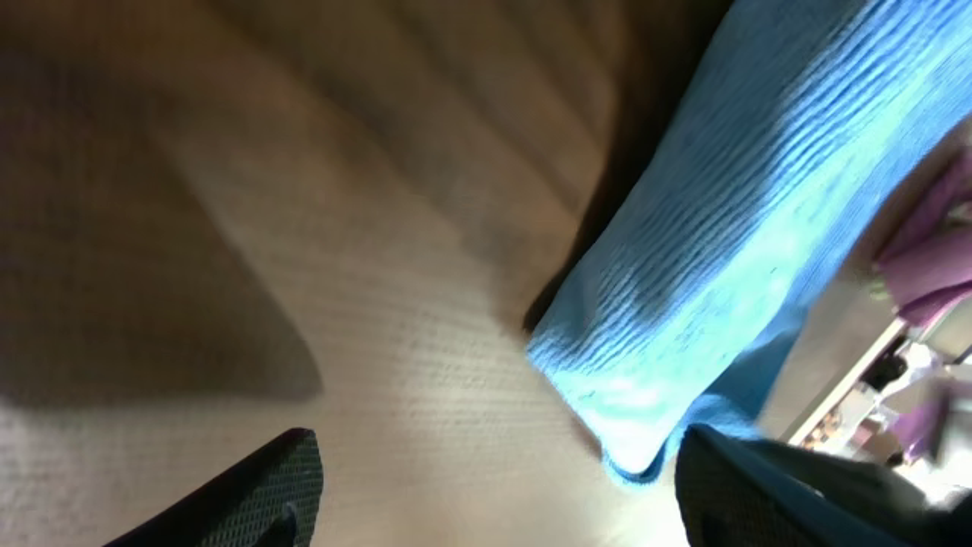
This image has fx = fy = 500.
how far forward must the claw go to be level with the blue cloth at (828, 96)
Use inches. 1.3 in
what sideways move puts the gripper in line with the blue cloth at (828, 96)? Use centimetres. right 6.8 cm
